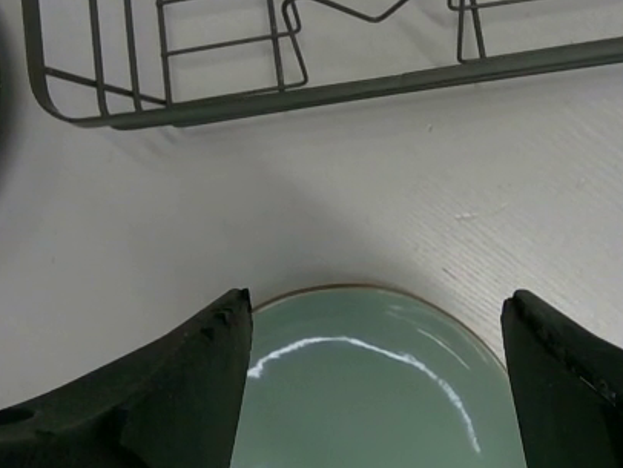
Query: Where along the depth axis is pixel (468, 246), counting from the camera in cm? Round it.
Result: around 32 centimetres
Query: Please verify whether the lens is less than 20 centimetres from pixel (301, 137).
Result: no
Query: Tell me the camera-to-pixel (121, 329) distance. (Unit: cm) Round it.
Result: around 35 centimetres
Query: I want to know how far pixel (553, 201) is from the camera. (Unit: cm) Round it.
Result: around 32 centimetres
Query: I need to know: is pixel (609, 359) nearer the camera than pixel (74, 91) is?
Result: yes
